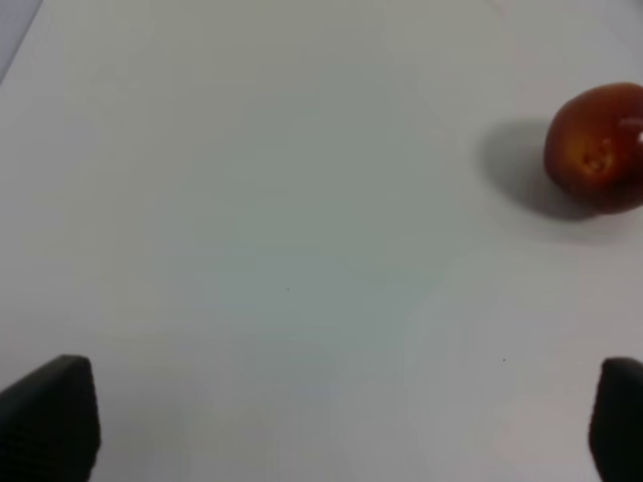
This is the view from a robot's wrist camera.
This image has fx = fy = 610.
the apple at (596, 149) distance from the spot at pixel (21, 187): 14.0 inches
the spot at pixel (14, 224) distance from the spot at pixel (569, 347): 13.5 inches
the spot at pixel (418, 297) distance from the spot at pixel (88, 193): 8.7 inches
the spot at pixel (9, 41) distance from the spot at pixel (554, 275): 16.6 inches
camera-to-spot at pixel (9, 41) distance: 18.0 inches
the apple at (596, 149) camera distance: 13.9 inches
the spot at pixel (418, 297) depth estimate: 14.4 inches
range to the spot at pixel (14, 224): 15.1 inches
